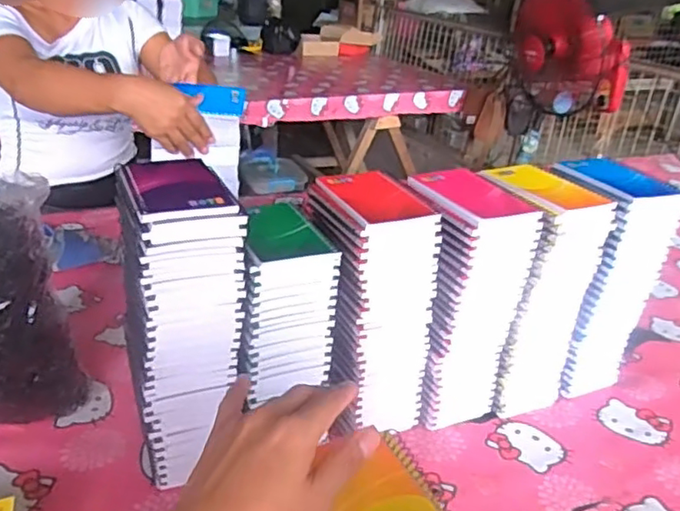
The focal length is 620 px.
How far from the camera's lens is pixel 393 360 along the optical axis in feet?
2.262

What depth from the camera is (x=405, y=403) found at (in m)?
0.736

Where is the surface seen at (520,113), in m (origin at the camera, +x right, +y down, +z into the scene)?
(0.763, -0.600, 2.637)

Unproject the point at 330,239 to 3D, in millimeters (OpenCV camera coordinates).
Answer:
(-10, -16, 628)

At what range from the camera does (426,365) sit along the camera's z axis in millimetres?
714

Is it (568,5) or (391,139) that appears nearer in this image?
(568,5)

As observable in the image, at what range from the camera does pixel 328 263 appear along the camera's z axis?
0.598m

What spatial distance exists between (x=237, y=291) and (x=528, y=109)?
2324 millimetres

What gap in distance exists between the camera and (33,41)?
3.665ft

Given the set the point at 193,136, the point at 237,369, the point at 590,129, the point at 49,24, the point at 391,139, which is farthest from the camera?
the point at 391,139

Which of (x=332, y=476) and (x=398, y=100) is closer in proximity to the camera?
(x=332, y=476)

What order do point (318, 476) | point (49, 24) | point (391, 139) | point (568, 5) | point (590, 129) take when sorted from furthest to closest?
point (391, 139), point (590, 129), point (568, 5), point (49, 24), point (318, 476)

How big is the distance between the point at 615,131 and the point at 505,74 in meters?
0.537

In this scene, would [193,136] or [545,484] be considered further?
[193,136]

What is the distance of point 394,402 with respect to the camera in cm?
72.6

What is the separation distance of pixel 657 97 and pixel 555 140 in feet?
1.525

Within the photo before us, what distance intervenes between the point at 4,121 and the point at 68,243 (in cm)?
37.3

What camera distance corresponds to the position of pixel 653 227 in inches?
28.01

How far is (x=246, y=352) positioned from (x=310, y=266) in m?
0.109

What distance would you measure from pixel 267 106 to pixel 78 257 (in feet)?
4.897

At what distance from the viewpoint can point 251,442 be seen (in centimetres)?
35.9

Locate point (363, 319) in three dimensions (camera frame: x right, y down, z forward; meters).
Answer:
(0.023, 0.066, 0.635)

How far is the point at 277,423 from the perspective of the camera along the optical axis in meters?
0.365
